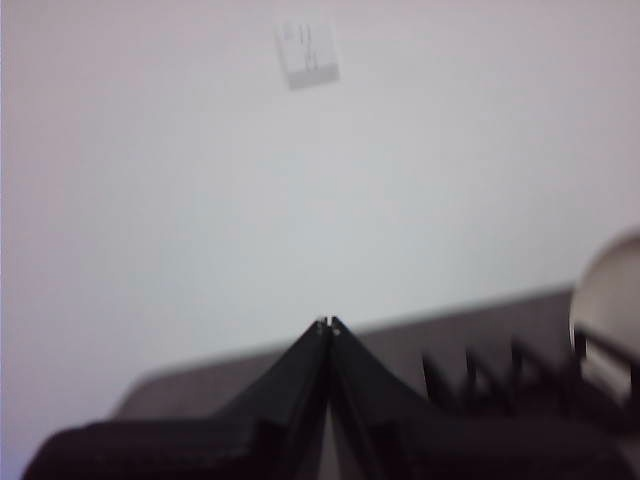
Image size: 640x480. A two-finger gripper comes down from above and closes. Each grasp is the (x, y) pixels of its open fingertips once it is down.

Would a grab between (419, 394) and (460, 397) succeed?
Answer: Yes

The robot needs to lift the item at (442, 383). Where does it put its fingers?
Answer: [[421, 401], [464, 399]]

